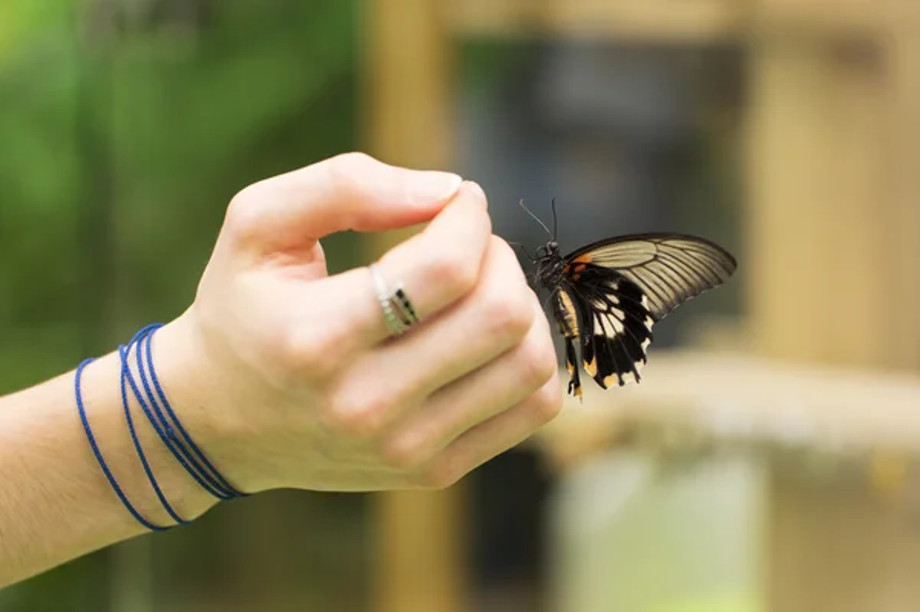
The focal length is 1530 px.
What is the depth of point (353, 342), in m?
0.37
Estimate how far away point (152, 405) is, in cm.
40.7
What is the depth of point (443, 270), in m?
0.37
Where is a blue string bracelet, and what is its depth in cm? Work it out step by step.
Position in the image: (135, 437)
Edges: (118, 347), (177, 522)
Size in the image = sqrt((177 - 118)^2 + (522 - 347)^2) = 185 px
True size: about 5.1 cm
Distance = focal length * true size / size in the image = 1530 * 5.1 / 185 = 42.2 cm
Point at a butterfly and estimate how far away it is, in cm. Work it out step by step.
Position in the image: (621, 295)
Edges: (558, 327), (719, 246)
Size in the image = sqrt((719 - 558)^2 + (327 - 246)^2) = 180 px
True size: about 5.5 cm
Distance = focal length * true size / size in the image = 1530 * 5.5 / 180 = 46.8 cm
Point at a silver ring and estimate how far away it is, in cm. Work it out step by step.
Position in the image: (394, 304)
Edges: (371, 264), (407, 330)
Size in the image = sqrt((407 - 371)^2 + (330 - 264)^2) = 75 px
True size: about 1.8 cm
Distance = focal length * true size / size in the image = 1530 * 1.8 / 75 = 36.7 cm
